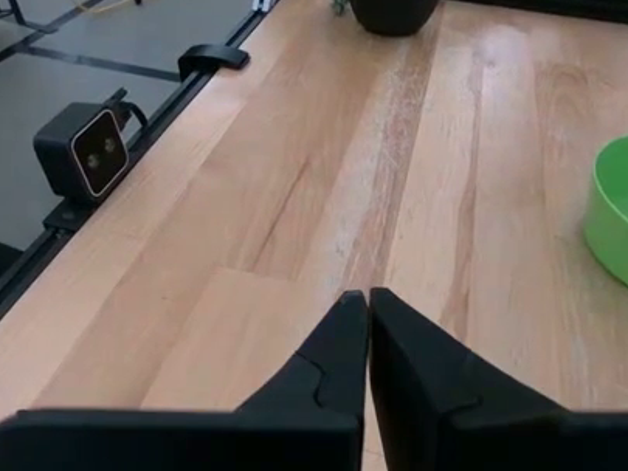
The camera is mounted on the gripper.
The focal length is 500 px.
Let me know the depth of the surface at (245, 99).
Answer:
about 15.6in
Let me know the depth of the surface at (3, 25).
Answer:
about 82.1in
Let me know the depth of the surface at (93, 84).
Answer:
about 69.9in
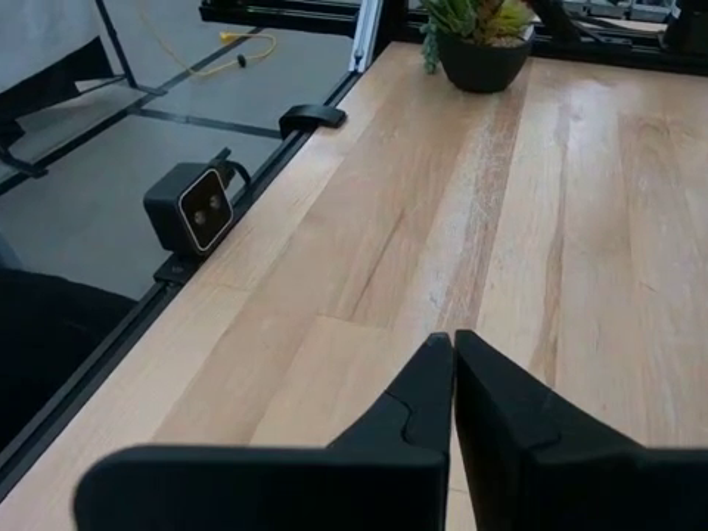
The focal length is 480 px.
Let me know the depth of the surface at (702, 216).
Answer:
about 13.0in
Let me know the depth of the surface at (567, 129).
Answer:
about 16.8in
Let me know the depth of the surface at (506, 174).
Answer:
about 14.9in
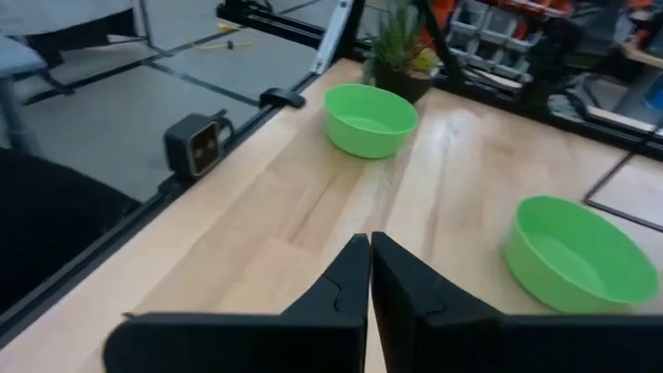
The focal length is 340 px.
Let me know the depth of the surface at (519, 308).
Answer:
about 10.9in
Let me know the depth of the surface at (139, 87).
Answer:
about 70.3in
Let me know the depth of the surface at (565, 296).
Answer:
about 10.4in
